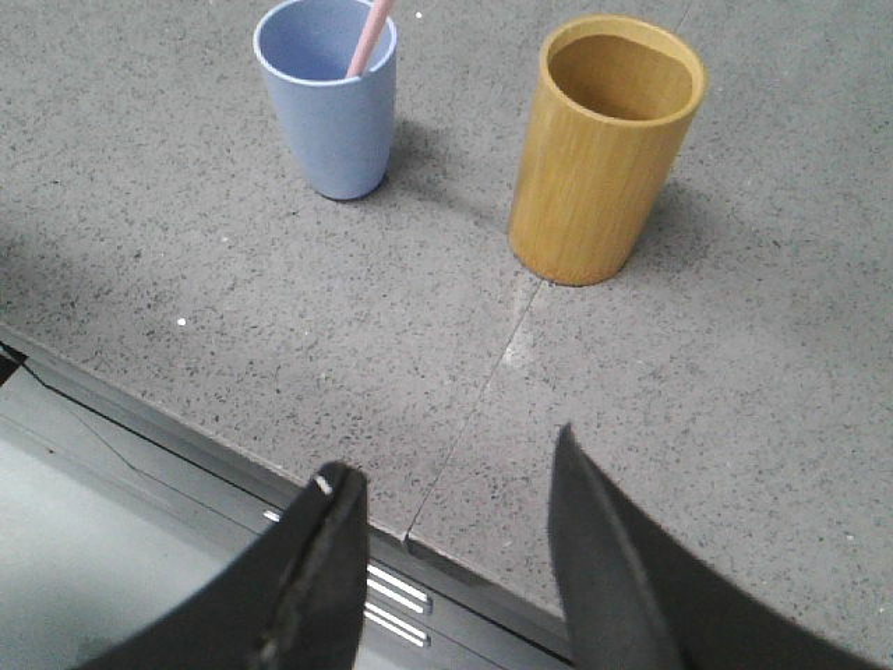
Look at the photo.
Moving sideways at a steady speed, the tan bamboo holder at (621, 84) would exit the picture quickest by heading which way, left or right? Right
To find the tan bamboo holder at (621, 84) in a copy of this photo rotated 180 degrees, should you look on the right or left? Left
